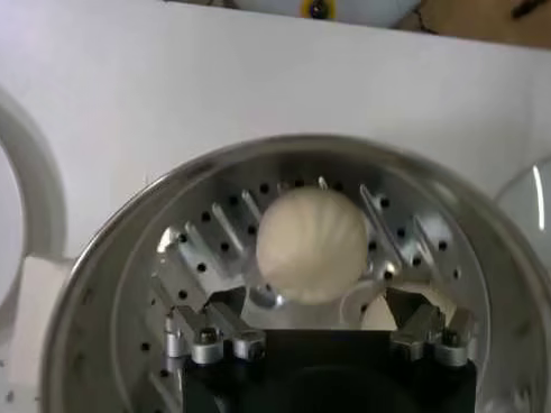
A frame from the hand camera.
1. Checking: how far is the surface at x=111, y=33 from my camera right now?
About 38.5 centimeters from the camera.
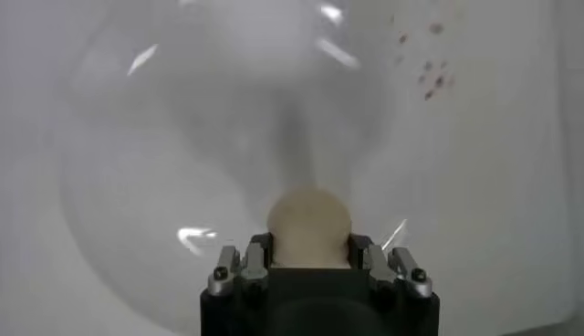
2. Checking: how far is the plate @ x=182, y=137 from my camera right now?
About 27.2 centimeters from the camera.
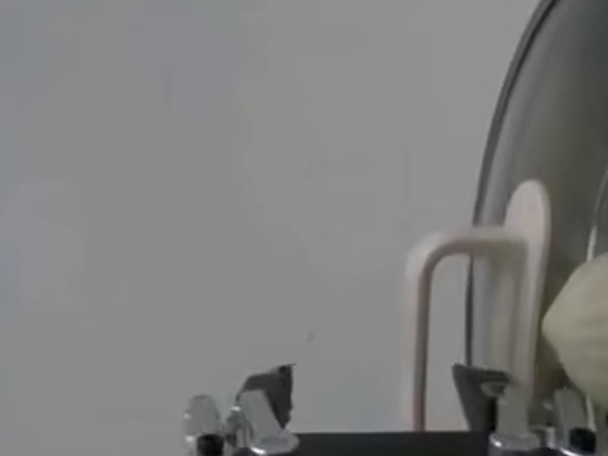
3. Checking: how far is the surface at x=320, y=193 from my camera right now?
About 51.5 centimeters from the camera.
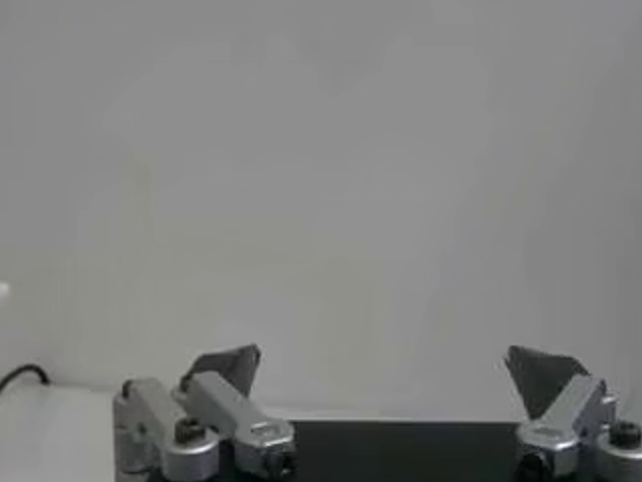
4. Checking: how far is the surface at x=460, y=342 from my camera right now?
About 60.3 centimeters from the camera.
